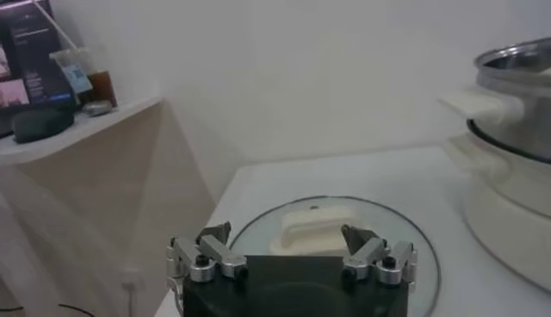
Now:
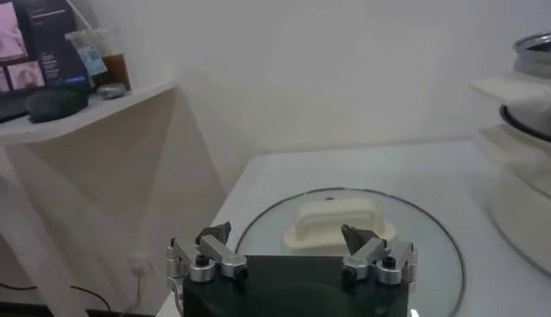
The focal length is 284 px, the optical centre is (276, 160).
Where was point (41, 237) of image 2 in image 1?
[28, 255]
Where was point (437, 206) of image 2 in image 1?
[416, 210]
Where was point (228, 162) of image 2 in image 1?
[216, 173]
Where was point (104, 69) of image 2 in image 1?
[89, 86]
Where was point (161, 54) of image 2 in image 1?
[146, 70]
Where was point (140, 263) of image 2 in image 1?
[131, 277]
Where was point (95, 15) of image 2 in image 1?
[79, 33]
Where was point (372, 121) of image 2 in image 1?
[354, 130]
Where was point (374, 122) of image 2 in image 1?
[356, 130]
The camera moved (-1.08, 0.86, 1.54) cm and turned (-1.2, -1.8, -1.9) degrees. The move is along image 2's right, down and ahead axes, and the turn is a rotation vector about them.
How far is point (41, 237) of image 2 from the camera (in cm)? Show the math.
In image 1: (28, 255)
Lens distortion: small
With the camera's turn undone = (28, 255) rotated by (1.2, 1.8, 1.9) degrees = (42, 238)
Shift in x = 42 − 41 = 1 px, too small to triangulate
Depth by eye ≈ 98.3 cm
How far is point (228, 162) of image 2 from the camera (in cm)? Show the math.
In image 1: (216, 173)
Lens distortion: small
With the camera's turn undone = (216, 173) rotated by (1.2, 1.8, 1.9) degrees = (225, 165)
Shift in x = 225 − 228 = -3 px, too small to triangulate
Depth by eye ≈ 73.8 cm
